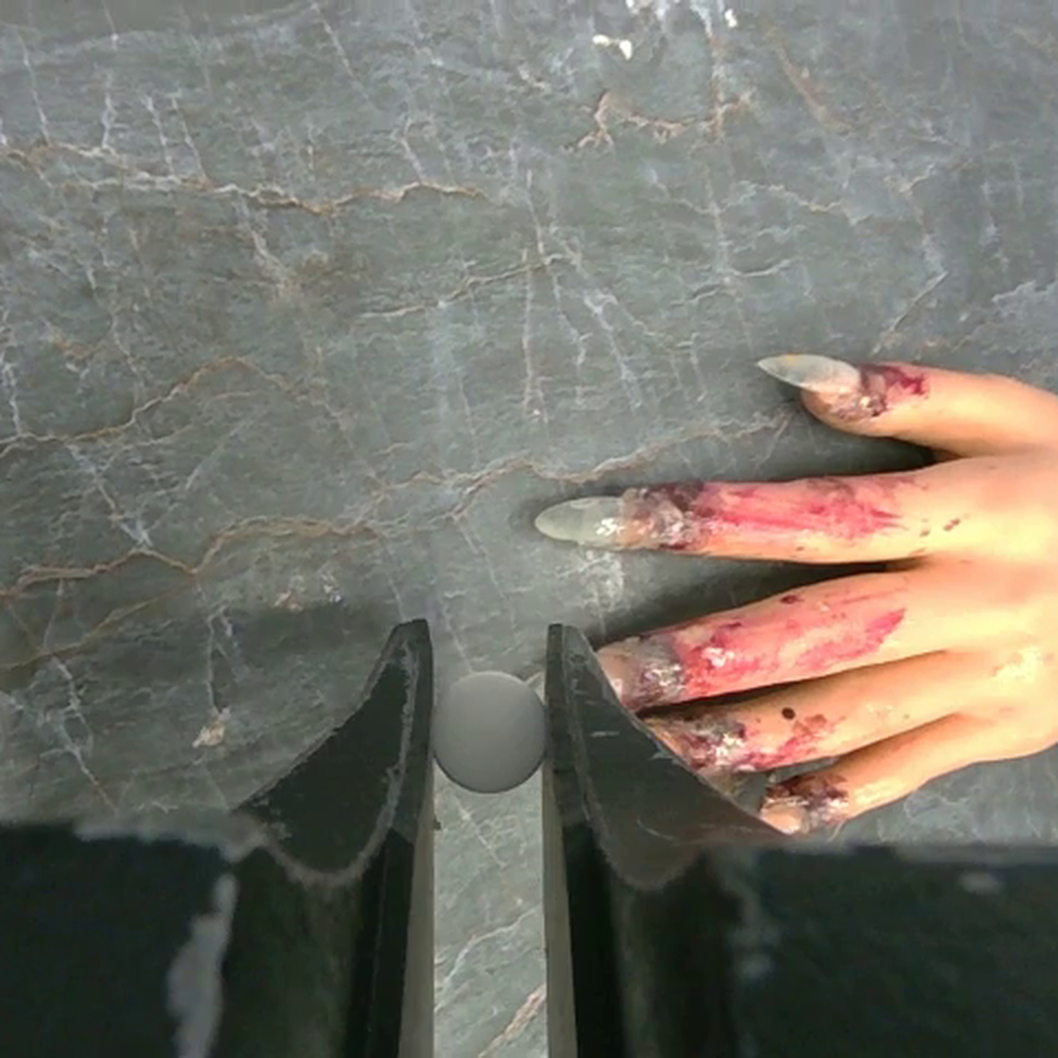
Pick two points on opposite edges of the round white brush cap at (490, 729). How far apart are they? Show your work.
Actual size ≈ 1.6 cm
Edges: (490, 671), (490, 792)
Apparent size = 792 − 671 = 121 px
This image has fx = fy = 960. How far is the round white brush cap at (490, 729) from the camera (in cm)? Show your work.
Distance from the camera = focal length × actual size ÷ apparent size = 960 × 1.6 ÷ 121 = 12.7 cm
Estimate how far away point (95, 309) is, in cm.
14.1
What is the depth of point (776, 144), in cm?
21.1
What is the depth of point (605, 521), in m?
0.17
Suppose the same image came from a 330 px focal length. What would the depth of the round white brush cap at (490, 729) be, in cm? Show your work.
Distance from the camera = focal length × actual size ÷ apparent size = 330 × 1.6 ÷ 121 = 4.4 cm
